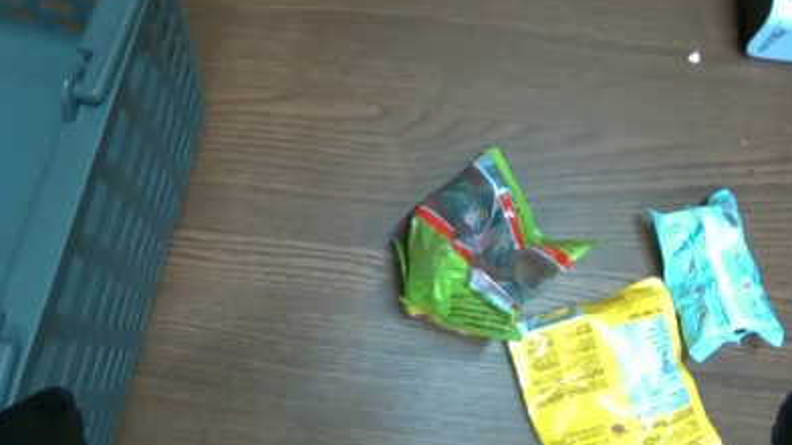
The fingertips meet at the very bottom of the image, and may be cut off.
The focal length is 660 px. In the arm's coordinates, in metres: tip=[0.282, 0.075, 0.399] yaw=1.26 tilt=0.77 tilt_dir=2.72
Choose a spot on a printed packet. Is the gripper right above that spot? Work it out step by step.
Printed packet: at (480, 260)
Going straight down, the gripper lands at: (357, 404)
Gap right in the image ≈ 0.084 m
Gap up in the image ≈ 0.101 m
Image right, in the arm's axes = (cos(yaw), sin(yaw)) = (cos(1.26), sin(1.26)) = (0.306, 0.952)
Image up, in the arm's axes = (-sin(yaw), cos(yaw)) = (-0.952, 0.306)
Move = gap right × image right + gap up × image up = 0.084 × (0.306, 0.952) + 0.101 × (-0.952, 0.306) = (-0.070, 0.111) m
Target = tip + move = (0.282, 0.075) + (-0.070, 0.111) = (0.212, 0.186) m
Length of the move = √((-0.070)² + 0.111²) = 0.131 m
Lined up (within 0.02 m)? 0.131 ≥ 0.02, so no
